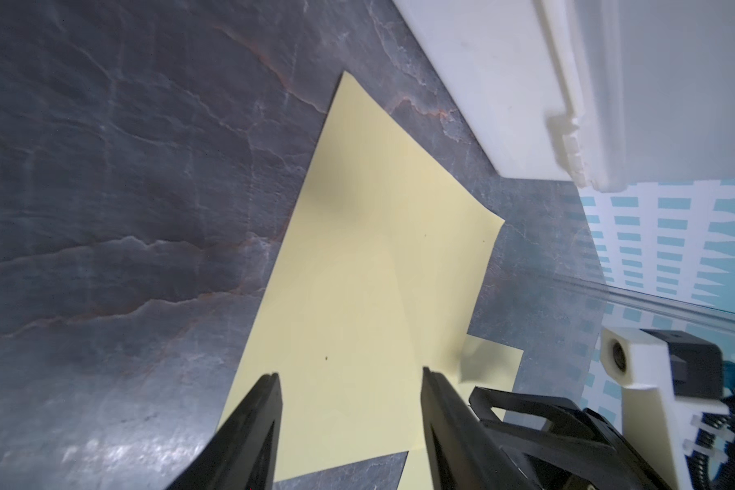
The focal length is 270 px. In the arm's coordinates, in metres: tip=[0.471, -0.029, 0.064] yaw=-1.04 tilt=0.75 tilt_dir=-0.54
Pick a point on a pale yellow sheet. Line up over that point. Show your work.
Pale yellow sheet: at (366, 310)
Spot straight below the gripper: (286, 340)
Gap right in the picture ≈ 0.050 m
Gap up in the picture ≈ 0.001 m
Picture right, in the arm's axes = (cos(yaw), sin(yaw)) = (cos(-1.04), sin(-1.04)) = (0.506, -0.862)
Picture up, in the arm's axes = (-sin(yaw), cos(yaw)) = (0.862, 0.506)
Move = gap right × picture right + gap up × picture up = 0.050 × (0.506, -0.862) + 0.001 × (0.862, 0.506) = (0.026, -0.043) m
New position = tip + move = (0.471, -0.029) + (0.026, -0.043) = (0.497, -0.072) m
Distance to move = √(0.026² + (-0.043)²) = 0.050 m
Lined up to begin with (within 0.02 m)? 0.050 ≥ 0.02, so no
